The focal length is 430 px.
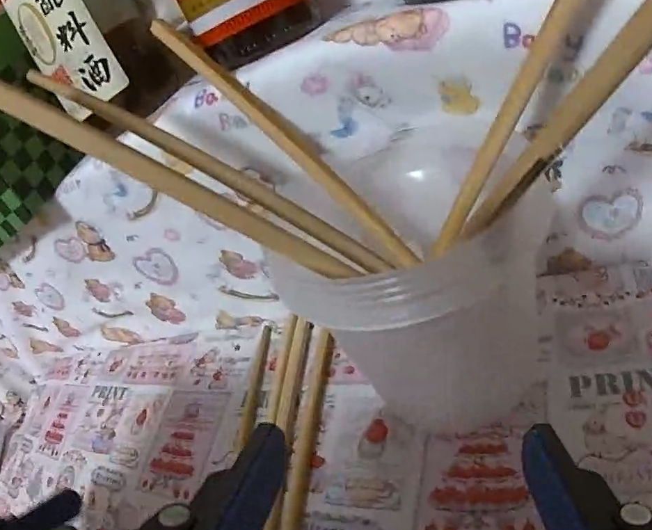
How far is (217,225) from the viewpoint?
0.23 m

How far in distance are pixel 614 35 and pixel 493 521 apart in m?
0.19

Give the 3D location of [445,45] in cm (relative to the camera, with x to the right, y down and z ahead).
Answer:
(4.0, -8.3, 13.9)

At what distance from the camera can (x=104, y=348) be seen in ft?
1.15

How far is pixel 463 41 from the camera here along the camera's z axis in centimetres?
13.5

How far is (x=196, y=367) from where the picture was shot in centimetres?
27.5

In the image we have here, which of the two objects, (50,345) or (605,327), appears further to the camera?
(50,345)

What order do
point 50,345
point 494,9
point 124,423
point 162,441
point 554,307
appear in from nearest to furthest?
point 494,9, point 554,307, point 162,441, point 124,423, point 50,345

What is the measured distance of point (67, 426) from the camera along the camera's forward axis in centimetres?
30.0

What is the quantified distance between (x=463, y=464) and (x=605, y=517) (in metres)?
0.10

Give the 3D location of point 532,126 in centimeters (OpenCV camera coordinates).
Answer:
(8.0, -5.9, 15.1)

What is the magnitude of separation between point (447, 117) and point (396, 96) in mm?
23

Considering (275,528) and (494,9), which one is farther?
(275,528)

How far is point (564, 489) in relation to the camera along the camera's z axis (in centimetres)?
7.0

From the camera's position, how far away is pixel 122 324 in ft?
1.04

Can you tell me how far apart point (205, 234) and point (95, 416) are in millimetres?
187

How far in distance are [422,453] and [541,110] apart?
15.2cm

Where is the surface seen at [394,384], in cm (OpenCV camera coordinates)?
(2.4, 4.4, 15.0)

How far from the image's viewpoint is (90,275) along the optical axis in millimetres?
281

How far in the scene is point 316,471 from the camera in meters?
0.18

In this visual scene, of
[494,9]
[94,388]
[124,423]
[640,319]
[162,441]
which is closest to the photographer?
[494,9]

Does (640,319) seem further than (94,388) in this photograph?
No

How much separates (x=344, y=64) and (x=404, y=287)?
0.10 m
